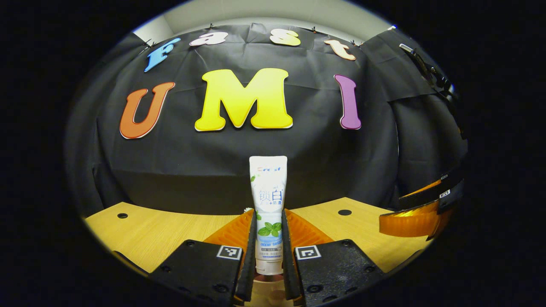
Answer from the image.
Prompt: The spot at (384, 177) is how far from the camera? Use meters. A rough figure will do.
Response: 0.56 metres

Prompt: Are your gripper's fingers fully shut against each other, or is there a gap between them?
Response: There is a gap between them, so my gripper isn't fully shut.

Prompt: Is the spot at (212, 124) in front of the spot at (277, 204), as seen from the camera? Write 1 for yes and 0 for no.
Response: 0

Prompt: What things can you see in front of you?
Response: I can see a white tube with green leaves on it, colourful letters on a black cloth, a wooden surface and my gripper's fingers.

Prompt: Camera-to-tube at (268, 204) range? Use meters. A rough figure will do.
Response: 0.13 metres

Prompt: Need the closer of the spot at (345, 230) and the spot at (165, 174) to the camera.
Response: The spot at (345, 230)

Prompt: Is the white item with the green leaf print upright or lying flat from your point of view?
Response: It looks upright from my point of view.

